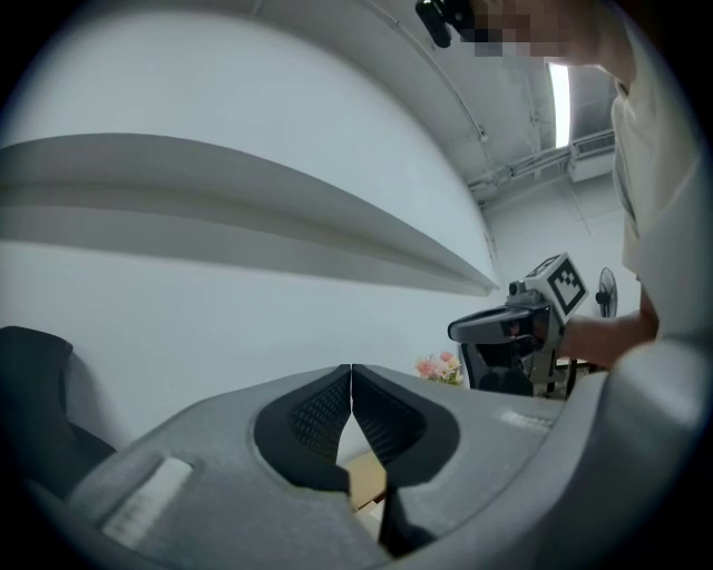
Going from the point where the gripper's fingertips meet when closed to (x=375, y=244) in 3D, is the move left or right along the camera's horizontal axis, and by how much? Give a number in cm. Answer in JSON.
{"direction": "right", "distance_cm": 7.1}

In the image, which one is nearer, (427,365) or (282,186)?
(282,186)

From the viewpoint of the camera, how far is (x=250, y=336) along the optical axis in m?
0.324

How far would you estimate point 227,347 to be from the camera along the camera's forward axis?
0.949 ft

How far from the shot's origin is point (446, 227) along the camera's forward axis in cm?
74.9

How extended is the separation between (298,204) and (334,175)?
11.4 centimetres

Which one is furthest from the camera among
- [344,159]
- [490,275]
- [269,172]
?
[490,275]

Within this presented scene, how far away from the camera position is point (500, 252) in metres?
2.278

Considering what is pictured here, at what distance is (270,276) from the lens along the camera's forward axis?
1.240ft

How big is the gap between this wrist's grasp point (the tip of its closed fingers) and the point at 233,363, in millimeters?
341

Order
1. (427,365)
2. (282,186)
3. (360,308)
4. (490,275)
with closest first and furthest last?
(282,186), (427,365), (360,308), (490,275)

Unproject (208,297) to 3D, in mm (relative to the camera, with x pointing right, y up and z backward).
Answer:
(-305, -32, -285)

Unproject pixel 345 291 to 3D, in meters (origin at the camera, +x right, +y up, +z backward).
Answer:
(-0.030, -0.026, -0.510)

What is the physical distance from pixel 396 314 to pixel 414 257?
13.25 inches

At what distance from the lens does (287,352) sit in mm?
367

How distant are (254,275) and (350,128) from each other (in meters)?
0.533

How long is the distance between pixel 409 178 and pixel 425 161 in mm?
440

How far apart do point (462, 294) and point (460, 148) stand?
1.786 metres

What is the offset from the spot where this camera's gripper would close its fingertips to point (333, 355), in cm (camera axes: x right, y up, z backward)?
(-6.8, -14.8, -32.9)

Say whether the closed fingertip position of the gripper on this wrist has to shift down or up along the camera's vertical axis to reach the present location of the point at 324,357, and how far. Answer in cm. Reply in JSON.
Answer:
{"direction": "down", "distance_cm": 14.8}

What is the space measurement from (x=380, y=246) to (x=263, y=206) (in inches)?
17.28

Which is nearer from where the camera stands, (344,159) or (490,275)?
(344,159)

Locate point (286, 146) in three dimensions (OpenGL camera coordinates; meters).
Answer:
(-0.139, 0.277, -0.273)

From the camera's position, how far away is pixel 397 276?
2.249 feet

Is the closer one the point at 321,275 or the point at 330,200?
the point at 330,200

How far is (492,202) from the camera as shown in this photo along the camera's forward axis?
233.1cm

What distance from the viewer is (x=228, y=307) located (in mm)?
308
